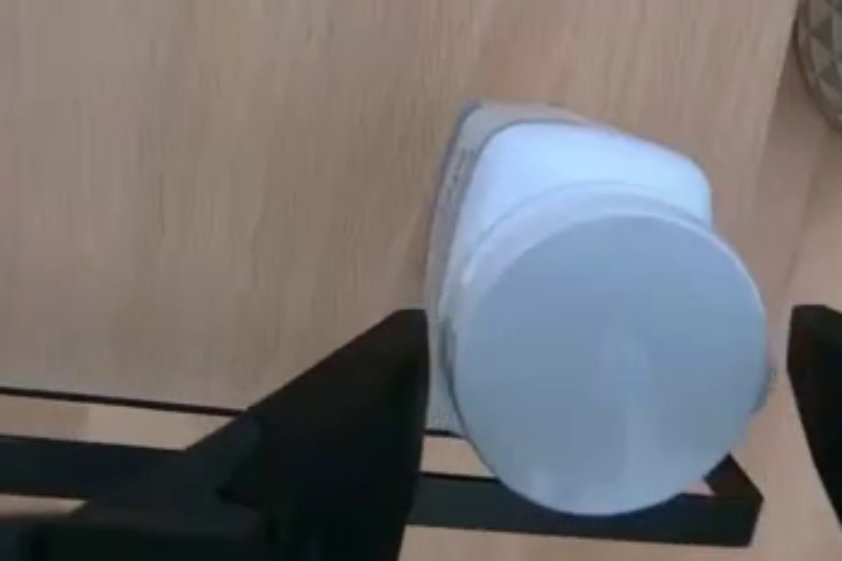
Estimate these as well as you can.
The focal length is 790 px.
Would a gripper entering from the left border of the photo reach the round cap near (608, 327) sooner than one entering from the right border?
Options: no | yes
no
Which border of the image, left or right, is nearer to the round cap near (608, 327)?
Options: right | left
right
